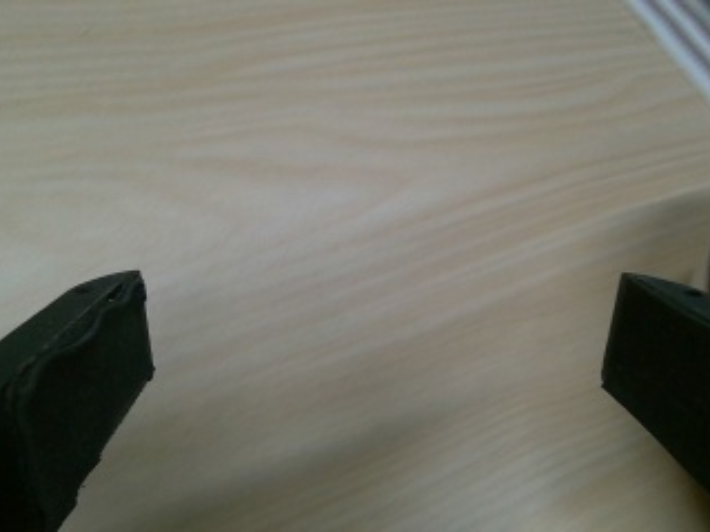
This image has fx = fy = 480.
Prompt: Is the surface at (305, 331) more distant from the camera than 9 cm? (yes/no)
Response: Yes

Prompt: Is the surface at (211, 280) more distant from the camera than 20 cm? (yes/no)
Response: No

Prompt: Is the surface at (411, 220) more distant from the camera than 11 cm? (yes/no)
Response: Yes

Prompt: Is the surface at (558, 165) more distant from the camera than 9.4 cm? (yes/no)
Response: Yes

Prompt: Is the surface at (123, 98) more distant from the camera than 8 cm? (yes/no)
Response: Yes

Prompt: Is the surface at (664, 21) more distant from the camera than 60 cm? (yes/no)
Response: No

